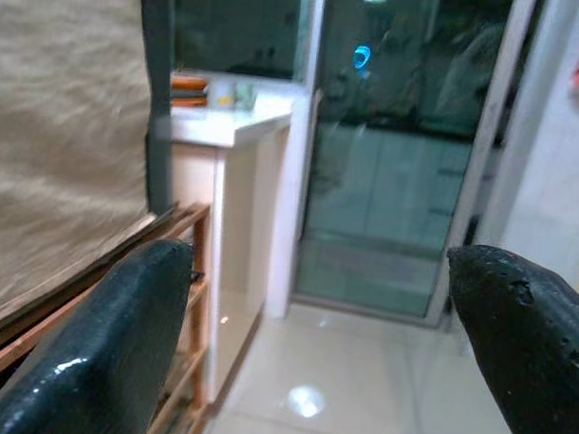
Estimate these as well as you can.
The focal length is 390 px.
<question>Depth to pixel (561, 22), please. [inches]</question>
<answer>37.9</answer>
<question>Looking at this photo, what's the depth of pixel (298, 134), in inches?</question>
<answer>44.8</answer>
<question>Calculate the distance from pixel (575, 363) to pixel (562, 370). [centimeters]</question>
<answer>0.3</answer>
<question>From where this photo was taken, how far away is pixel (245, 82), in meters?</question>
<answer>1.142</answer>
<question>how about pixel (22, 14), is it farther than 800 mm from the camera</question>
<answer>no</answer>
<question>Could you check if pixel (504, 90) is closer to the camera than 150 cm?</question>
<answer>yes</answer>
